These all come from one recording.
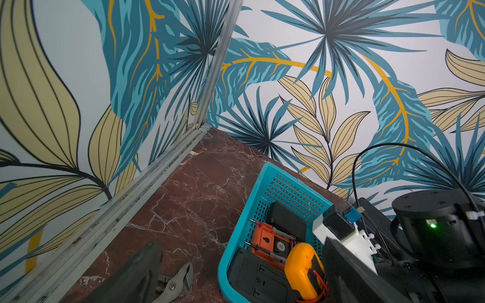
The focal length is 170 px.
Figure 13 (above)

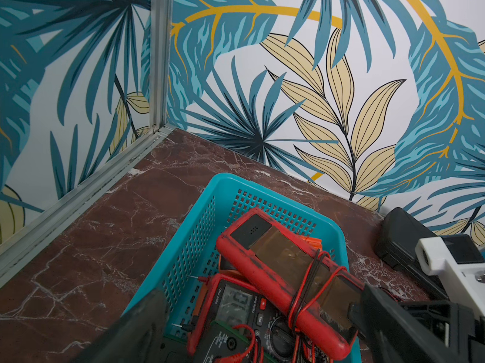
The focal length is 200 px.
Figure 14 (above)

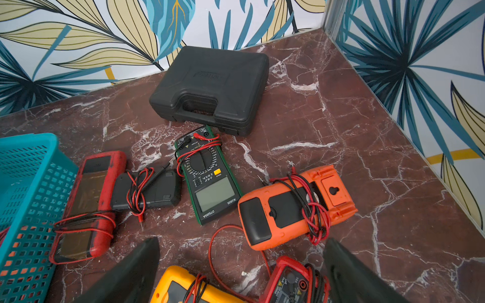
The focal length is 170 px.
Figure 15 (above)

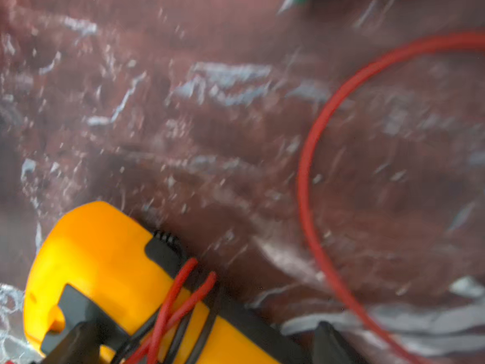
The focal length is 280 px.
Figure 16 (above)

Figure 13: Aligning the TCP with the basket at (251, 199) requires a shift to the right.
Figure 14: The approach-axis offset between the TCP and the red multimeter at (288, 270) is 11.2 cm.
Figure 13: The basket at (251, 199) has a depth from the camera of 38.0 cm.
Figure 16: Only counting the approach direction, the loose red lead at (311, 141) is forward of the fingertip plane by 2.6 cm.
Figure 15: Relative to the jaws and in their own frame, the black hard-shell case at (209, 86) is 6.4 cm left, 3.7 cm up and 31.8 cm forward.
